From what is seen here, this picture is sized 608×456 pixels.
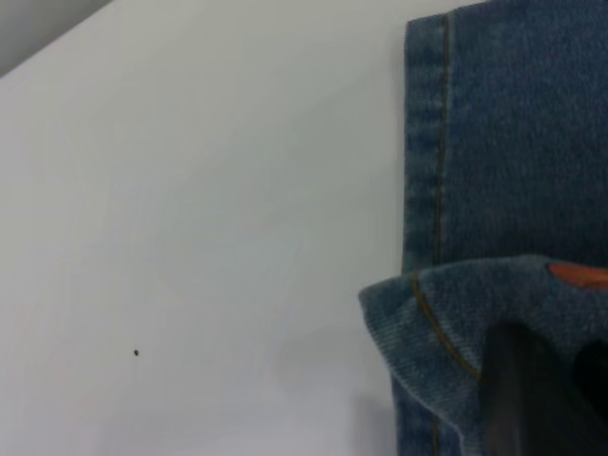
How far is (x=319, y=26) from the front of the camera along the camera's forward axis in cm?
24.6

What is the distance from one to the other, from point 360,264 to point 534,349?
4.24 inches

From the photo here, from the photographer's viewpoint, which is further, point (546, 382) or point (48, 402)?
point (48, 402)

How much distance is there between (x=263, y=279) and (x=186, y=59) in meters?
0.112

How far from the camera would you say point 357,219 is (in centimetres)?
22.1

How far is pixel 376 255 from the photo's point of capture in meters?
0.216

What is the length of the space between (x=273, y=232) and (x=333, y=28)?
0.089m

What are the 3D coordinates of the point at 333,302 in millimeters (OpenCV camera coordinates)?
(9, 26, 219)

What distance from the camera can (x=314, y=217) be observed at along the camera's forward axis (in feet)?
0.749

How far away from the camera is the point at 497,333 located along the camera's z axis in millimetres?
122

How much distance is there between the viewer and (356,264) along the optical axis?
21.8 centimetres

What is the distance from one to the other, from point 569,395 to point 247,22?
215mm

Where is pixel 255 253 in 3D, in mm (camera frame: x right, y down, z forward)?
(-22, 8, 235)

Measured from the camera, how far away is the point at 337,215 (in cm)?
22.5

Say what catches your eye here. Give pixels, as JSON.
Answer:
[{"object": "leg hem", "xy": [427, 324]}]

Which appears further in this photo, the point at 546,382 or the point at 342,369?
the point at 342,369

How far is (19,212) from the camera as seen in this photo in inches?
11.15

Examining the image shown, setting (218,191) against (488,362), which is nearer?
(488,362)
